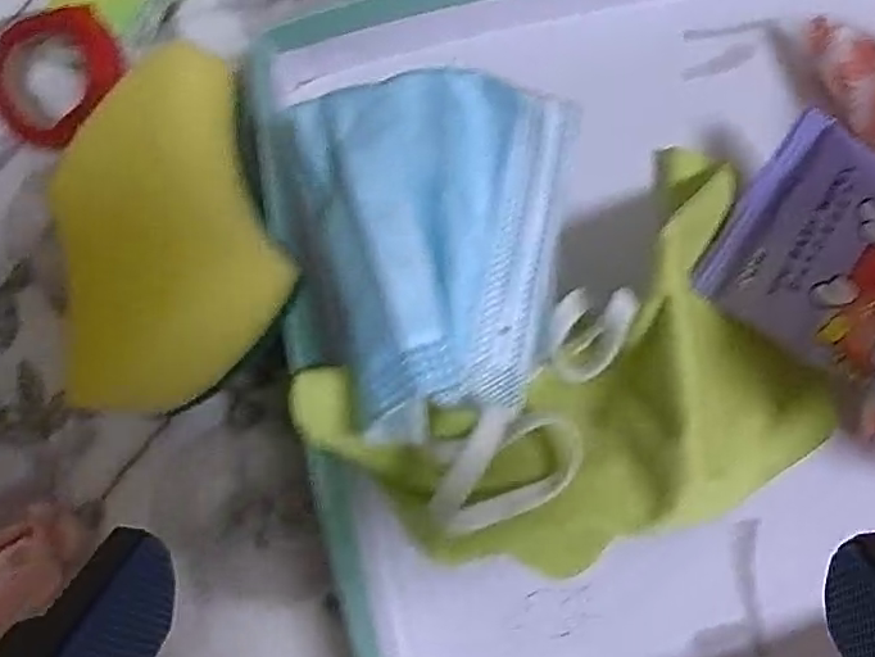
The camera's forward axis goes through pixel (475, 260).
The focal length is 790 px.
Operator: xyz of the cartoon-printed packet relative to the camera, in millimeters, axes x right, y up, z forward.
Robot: (87, 11, 189)
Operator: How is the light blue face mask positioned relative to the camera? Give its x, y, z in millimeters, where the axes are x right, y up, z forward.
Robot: (-16, 31, 192)
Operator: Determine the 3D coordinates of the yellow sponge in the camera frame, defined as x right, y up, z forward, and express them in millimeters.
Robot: (-81, 7, 190)
